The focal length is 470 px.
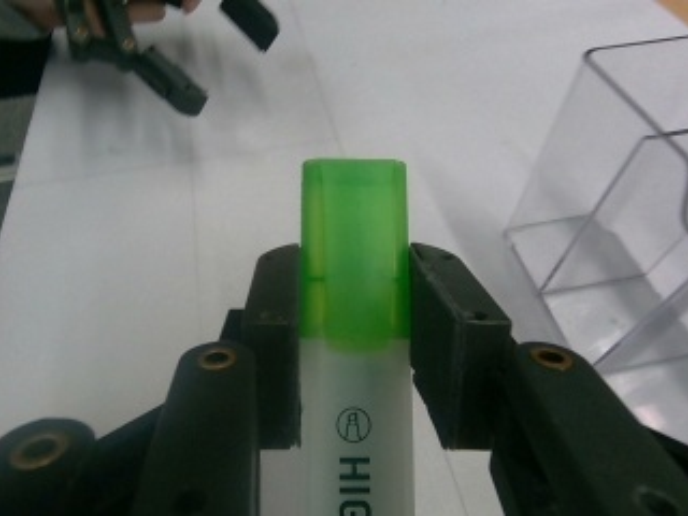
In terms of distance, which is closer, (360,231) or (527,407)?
(527,407)

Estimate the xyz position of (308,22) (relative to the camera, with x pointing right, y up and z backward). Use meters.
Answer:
(-0.030, 0.193, -0.381)

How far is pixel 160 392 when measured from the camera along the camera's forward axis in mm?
197

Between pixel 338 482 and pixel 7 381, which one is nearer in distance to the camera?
pixel 338 482

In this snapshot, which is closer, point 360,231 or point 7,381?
point 360,231

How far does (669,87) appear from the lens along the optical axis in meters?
0.190

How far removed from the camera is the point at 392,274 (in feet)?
0.320

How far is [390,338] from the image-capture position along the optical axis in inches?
3.76

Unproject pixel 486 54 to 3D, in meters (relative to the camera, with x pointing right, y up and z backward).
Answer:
(0.106, 0.152, -0.356)

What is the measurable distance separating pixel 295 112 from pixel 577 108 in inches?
7.29

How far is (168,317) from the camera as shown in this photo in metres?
0.221

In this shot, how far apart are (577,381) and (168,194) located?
0.250m

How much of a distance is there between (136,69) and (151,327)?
0.451 ft

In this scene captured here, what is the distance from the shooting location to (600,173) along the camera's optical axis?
17.5 cm

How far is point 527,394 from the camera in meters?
0.066

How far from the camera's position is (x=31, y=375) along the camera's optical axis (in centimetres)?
20.0

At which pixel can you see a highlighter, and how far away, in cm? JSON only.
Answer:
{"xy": [353, 323], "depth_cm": 9.5}

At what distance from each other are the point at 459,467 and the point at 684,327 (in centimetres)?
9.1
